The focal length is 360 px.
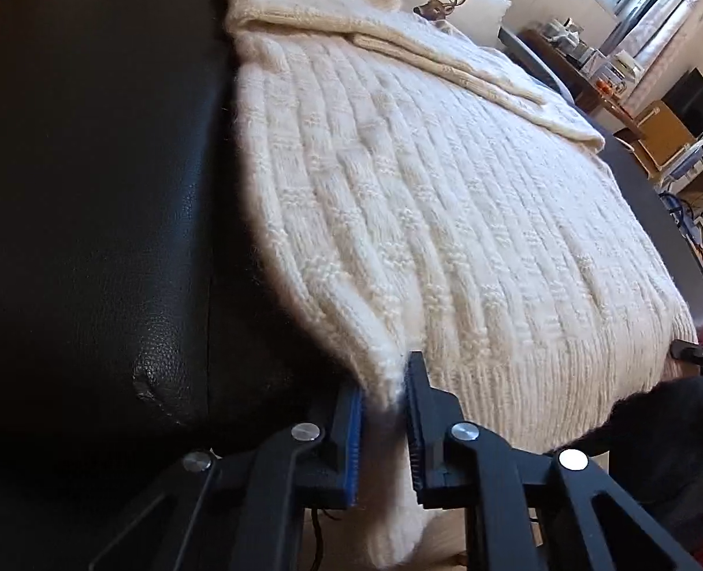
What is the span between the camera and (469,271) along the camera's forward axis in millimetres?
163

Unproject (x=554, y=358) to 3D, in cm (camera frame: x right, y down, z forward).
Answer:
(10.4, 3.9, 16.0)

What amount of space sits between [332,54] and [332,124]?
9.8 cm

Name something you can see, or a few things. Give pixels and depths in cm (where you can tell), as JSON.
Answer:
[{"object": "black leather ottoman", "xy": [69, 187]}, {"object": "cream ribbed knit sweater", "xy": [420, 211], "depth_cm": 17.5}]

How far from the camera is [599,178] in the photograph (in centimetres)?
34.0

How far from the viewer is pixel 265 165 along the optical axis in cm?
15.6

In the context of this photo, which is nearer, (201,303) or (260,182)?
(201,303)

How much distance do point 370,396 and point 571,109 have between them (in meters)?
0.568

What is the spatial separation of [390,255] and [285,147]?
7.7 cm

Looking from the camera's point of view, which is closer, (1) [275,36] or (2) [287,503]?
(2) [287,503]

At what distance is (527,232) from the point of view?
20.4 cm

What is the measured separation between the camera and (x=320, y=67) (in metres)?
0.217

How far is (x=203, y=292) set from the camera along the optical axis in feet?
0.412

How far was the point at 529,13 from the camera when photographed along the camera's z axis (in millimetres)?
1046

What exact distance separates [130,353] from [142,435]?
28 mm

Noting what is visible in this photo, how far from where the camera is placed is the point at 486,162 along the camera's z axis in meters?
0.234

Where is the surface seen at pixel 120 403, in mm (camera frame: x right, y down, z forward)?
(-77, 39, 94)

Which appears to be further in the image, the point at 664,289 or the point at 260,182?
the point at 664,289
